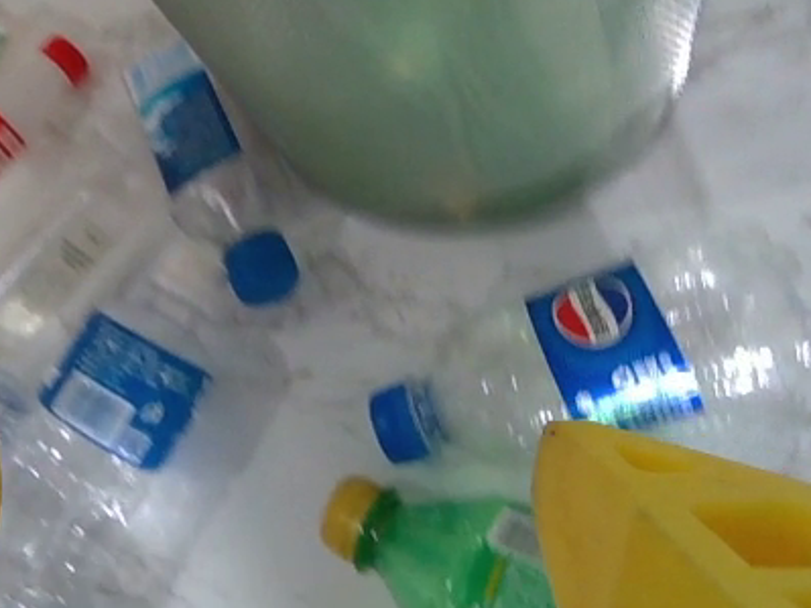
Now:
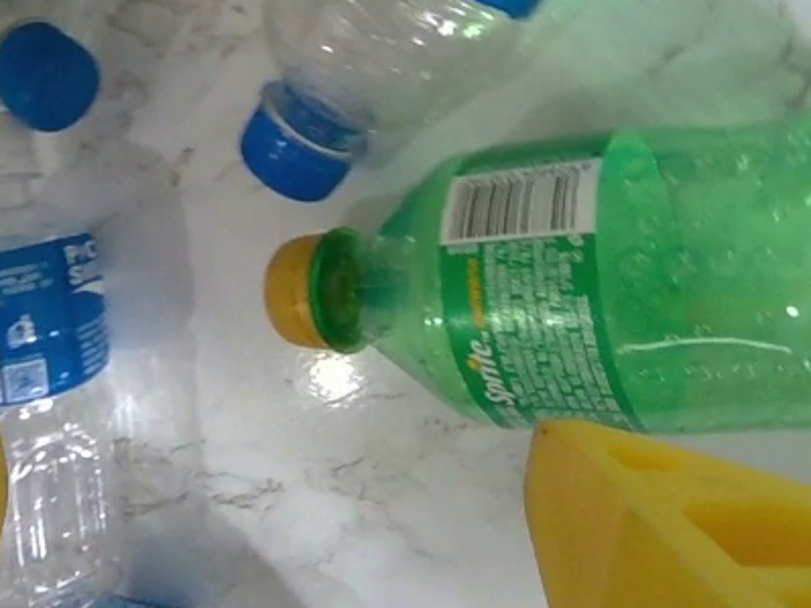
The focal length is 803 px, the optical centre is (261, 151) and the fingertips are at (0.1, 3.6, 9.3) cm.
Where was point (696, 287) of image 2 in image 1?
out of view
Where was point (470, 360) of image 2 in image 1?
out of view
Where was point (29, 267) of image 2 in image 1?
[182, 375]
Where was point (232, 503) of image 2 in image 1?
out of view
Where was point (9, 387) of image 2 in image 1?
[122, 441]
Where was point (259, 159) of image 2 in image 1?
[381, 416]
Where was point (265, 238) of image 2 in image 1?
[335, 462]
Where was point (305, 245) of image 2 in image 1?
[372, 486]
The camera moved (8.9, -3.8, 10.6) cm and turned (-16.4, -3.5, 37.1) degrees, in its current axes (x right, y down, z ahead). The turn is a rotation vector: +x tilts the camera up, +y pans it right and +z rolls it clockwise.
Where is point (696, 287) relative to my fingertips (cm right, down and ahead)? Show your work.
In image 1: out of view, so can't triangulate
Depth ≈ 13.2 cm
Right of the camera = (x − centre x) × depth ÷ focal length = (696 − 261) × 13.2 ÷ 803 = 7.2 cm
Down from the camera = (y − centre y) × depth ÷ focal length = (287 − 151) × 13.2 ÷ 803 = 2.2 cm
Offset = (right, down, depth) − fingertips = (7.2, 2.2, 13.2) − (0.1, 3.6, 9.3) = (7.1, -1.4, 3.9) cm
Between the fingers? no
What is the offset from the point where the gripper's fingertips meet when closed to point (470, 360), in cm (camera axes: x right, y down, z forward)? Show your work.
In image 1: out of view, so can't triangulate
Depth ≈ 15.7 cm
Right of the camera = (x − centre x) × depth ÷ focal length = (470 − 261) × 15.7 ÷ 803 = 4.1 cm
Down from the camera = (y − centre y) × depth ÷ focal length = (360 − 151) × 15.7 ÷ 803 = 4.1 cm
Offset = (right, down, depth) − fingertips = (4.1, 4.1, 15.7) − (0.1, 3.6, 9.3) = (4.0, 0.5, 6.4) cm
Between the fingers? no
